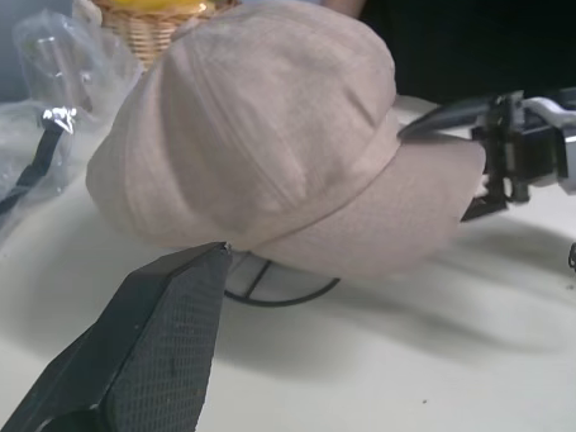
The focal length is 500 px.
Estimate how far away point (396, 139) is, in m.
0.293
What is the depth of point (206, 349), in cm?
9.0
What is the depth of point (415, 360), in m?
0.339
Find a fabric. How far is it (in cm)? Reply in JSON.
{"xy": [256, 143], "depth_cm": 24.5}
